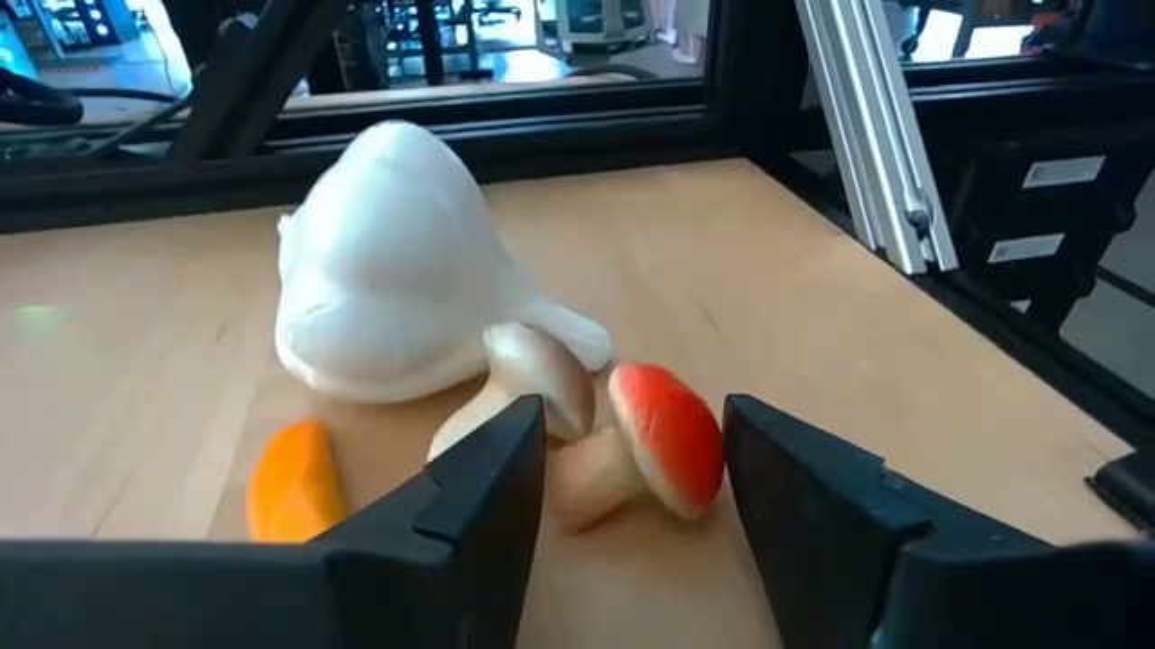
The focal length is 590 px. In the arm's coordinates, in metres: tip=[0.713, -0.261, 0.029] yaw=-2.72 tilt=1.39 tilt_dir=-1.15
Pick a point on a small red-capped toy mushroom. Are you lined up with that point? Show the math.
Small red-capped toy mushroom: at (636, 449)
Spot straight below the gripper: (636, 432)
Error right in the picture ≈ -0.001 m
Error up in the picture ≈ -0.010 m
Picture right, in the arm's axes = (cos(yaw), sin(yaw)) = (cos(-2.72), sin(-2.72)) = (-0.912, -0.409)
Picture up, in the arm's axes = (-sin(yaw), cos(yaw)) = (0.409, -0.912)
Move = error right × picture right + error up × picture up = -0.001 × (-0.912, -0.409) + (-0.010) × (0.409, -0.912) = (-0.003, 0.010) m
Target = tip + move = (0.713, -0.261) + (-0.003, 0.010) = (0.710, -0.251) m
Distance to move = √((-0.003)² + 0.010²) = 0.010 m
Lined up (within 0.02 m)? 0.010 < 0.02, so yes
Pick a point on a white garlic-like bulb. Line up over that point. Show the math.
White garlic-like bulb: at (399, 271)
Spot straight below the gripper: (636, 432)
Error right in the picture ≈ -0.045 m
Error up in the picture ≈ 0.018 m
Picture right, in the arm's axes = (cos(yaw), sin(yaw)) = (cos(-2.72), sin(-2.72)) = (-0.912, -0.409)
Picture up, in the arm's axes = (-sin(yaw), cos(yaw)) = (0.409, -0.912)
Move = error right × picture right + error up × picture up = -0.045 × (-0.912, -0.409) + 0.018 × (0.409, -0.912) = (0.048, 0.002) m
Target = tip + move = (0.713, -0.261) + (0.048, 0.002) = (0.761, -0.259) m
Distance to move = √(0.048² + 0.002²) = 0.048 m
Lined up before the move (within 0.02 m)? 0.048 ≥ 0.02, so no
